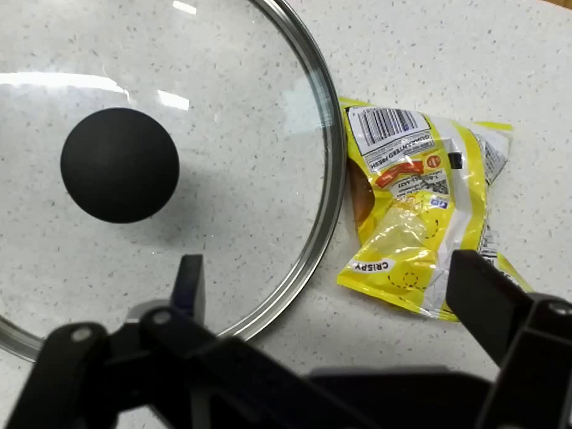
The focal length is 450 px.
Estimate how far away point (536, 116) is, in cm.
33.3
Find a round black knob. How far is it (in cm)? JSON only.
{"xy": [119, 159], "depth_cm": 22.7}
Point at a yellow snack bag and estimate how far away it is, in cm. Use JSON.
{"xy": [426, 160], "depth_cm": 27.6}
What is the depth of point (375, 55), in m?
0.309
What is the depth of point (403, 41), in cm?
31.0
